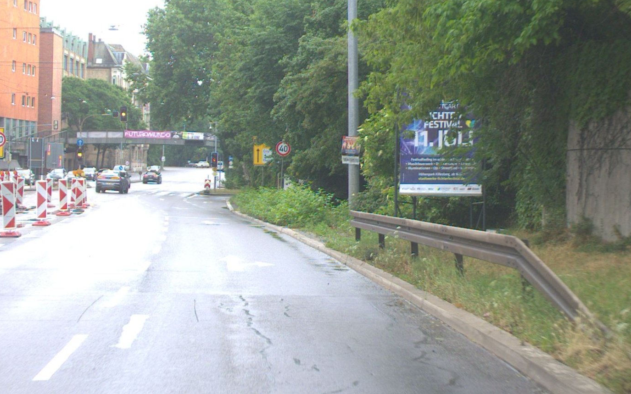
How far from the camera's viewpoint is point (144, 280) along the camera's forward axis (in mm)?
21194

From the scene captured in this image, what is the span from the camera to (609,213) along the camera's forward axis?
71.6 ft

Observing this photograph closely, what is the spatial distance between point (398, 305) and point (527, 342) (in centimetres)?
493

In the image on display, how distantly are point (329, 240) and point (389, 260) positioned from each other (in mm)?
11270

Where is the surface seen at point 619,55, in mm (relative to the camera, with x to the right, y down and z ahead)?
(4141, -1917, 21461)

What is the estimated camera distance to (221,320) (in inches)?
613

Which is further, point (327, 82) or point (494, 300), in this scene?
point (327, 82)

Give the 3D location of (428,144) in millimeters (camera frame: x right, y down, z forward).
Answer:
(2406, -1117, 33466)

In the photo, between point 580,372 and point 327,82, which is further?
point 327,82

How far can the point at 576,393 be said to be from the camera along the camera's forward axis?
10219mm

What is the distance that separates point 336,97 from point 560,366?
39794 mm

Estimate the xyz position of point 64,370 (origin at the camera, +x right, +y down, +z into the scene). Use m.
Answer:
(-1.88, 1.29, 11.74)

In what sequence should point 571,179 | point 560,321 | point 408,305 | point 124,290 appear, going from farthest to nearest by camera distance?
point 571,179, point 124,290, point 408,305, point 560,321

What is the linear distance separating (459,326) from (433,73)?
8.46 m

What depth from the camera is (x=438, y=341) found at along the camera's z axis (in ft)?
46.1

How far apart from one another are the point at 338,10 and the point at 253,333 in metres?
44.6

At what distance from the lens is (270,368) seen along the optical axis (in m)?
11.9

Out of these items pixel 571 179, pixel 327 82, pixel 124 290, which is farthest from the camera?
pixel 327 82

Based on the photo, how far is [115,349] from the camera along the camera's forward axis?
13.1 meters

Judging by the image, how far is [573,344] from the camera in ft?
39.4

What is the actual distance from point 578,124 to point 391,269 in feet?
11.4

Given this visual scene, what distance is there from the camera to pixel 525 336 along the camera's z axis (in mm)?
13464

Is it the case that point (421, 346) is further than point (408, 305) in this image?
No
